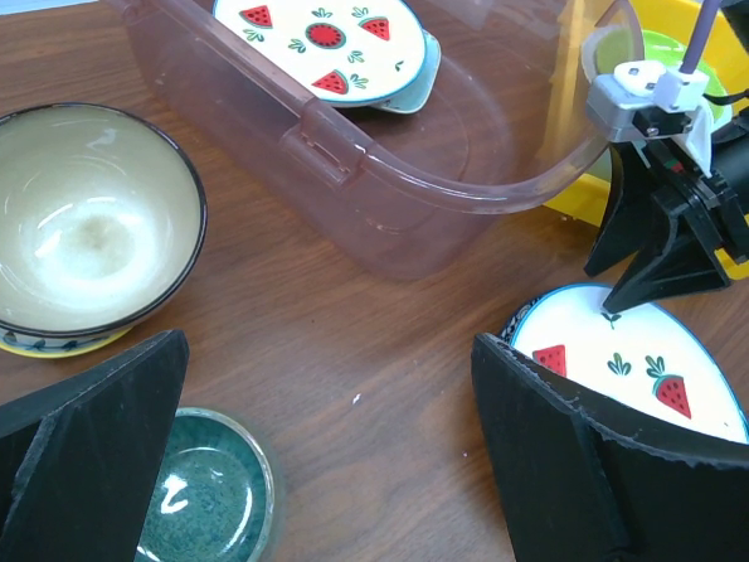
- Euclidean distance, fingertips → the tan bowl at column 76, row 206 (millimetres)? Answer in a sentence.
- From the fingertips, the distance to the tan bowl at column 76, row 206 comes to 217 millimetres.
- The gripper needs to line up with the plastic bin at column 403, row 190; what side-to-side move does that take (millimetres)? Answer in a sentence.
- The left/right gap between the gripper fingers and the plastic bin at column 403, row 190 measures 35 millimetres to the right.
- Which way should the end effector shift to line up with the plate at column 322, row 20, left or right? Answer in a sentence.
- In this image, the plate at column 322, row 20 sits on the gripper's left.
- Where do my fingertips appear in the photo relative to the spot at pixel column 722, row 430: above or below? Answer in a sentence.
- The fingertips appear above the spot at pixel column 722, row 430 in the photo.
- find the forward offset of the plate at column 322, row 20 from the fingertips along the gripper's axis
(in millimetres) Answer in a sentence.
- The forward offset of the plate at column 322, row 20 from the gripper's fingertips along the gripper's axis is 428 millimetres.
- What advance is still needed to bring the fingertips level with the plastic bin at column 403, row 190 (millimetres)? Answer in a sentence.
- The approach depth from the fingertips to the plastic bin at column 403, row 190 is about 125 millimetres.
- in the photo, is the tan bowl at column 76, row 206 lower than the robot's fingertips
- No.
